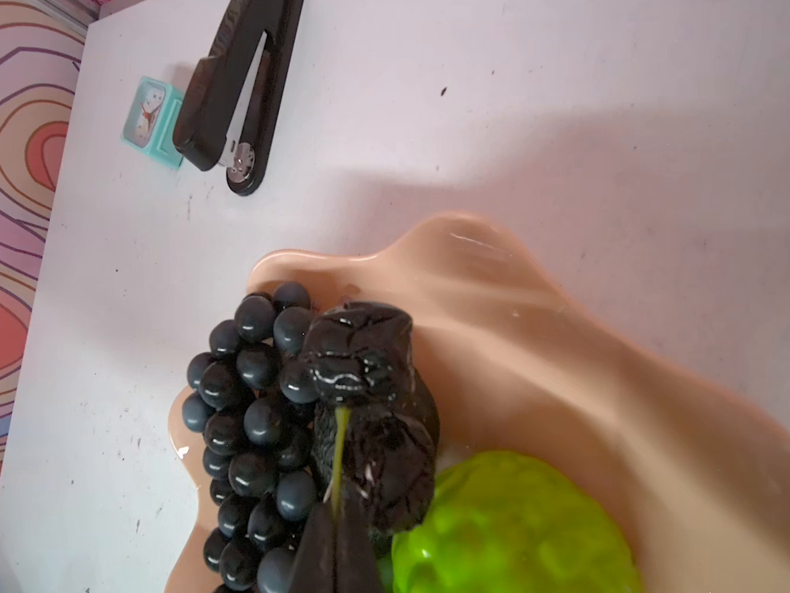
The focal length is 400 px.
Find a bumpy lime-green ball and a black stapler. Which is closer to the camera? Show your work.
Bumpy lime-green ball: at (513, 569), depth ~ 10.9 cm
Black stapler: at (266, 3), depth ~ 27.5 cm
Compare the depths: 10.9 < 27.5
Closer: bumpy lime-green ball
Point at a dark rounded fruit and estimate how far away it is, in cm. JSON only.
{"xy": [254, 317], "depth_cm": 16.6}
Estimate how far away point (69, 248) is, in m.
0.479
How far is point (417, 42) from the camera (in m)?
0.232
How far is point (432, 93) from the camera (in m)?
0.223
